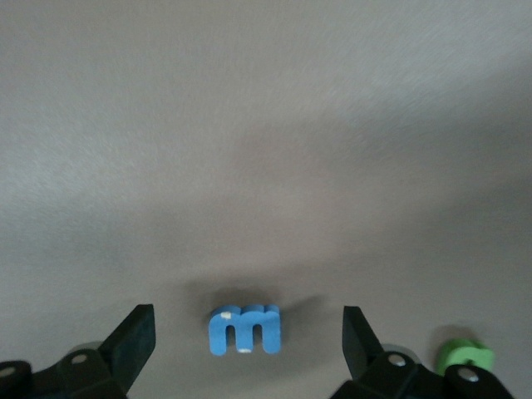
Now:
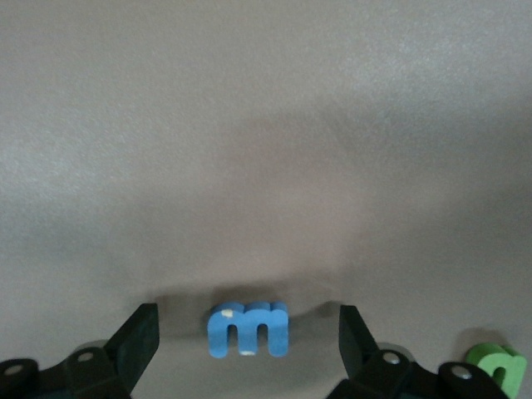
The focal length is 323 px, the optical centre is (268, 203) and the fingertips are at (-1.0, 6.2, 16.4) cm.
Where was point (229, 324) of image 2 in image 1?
[227, 325]
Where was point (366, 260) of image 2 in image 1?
[354, 259]
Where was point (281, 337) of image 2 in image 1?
[274, 336]
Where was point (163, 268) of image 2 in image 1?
[166, 271]
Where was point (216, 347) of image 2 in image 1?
[216, 346]
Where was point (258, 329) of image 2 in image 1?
[253, 329]
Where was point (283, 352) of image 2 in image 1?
[276, 349]
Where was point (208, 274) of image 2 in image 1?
[208, 275]
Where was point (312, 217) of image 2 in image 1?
[306, 221]
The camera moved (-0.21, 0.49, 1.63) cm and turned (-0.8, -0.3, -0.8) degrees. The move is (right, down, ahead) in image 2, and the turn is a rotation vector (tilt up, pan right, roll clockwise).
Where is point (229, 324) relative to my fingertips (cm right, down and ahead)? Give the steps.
Match in image 1: (227, 325)
Lens distortion: small
Corrected for the turn = (227, 325) rotated by (0.8, 0.3, 0.8) degrees = (227, 319)
Disparity in y = 319 − 324 = -5 px, too small to triangulate
Depth by eye ≈ 14.5 cm
Right of the camera = (x − centre x) × depth / focal length = (229 − 268) × 14.5 / 323 = -1.8 cm
Down from the camera = (y − centre y) × depth / focal length = (324 − 203) × 14.5 / 323 = 5.4 cm
From the fingertips = (right, down, depth) − fingertips = (-1.8, 5.4, 14.5) − (-1.0, 6.2, 16.4) = (-0.8, -0.8, -1.9) cm
Is that point where the fingertips would close? yes
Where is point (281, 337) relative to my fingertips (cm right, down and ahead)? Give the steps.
Match in image 1: (274, 336)
Lens distortion: small
Corrected for the turn = (274, 336) rotated by (0.8, 0.3, 0.8) degrees = (274, 331)
Disparity in x = 274 − 281 = -7 px, too small to triangulate
Depth by eye ≈ 14.6 cm
Right of the camera = (x − centre x) × depth / focal length = (281 − 268) × 14.6 / 323 = 0.6 cm
Down from the camera = (y − centre y) × depth / focal length = (337 − 203) × 14.6 / 323 = 6.1 cm
From the fingertips = (right, down, depth) − fingertips = (0.6, 6.1, 14.6) − (-1.0, 6.2, 16.4) = (1.6, -0.1, -1.8) cm
Is that point where the fingertips would close? yes
